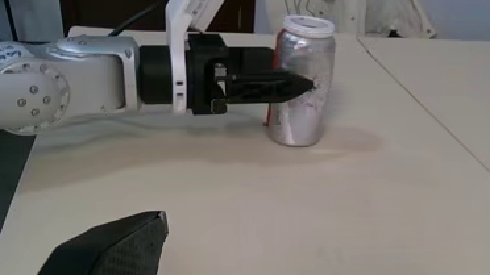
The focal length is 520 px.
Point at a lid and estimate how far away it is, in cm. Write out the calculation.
Position in the image: (306, 26)
Opposite edges: (283, 22), (333, 32)
Size in pixels = sqrt((333 - 283)^2 + (32 - 22)^2) = 51 px
Real size: about 4.2 cm
Depth = focal length * real size / size in pixels = 520 * 4.2 / 51 = 42.8 cm
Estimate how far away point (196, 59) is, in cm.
39.2
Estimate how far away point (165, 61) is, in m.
0.394
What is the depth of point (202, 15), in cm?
38.9
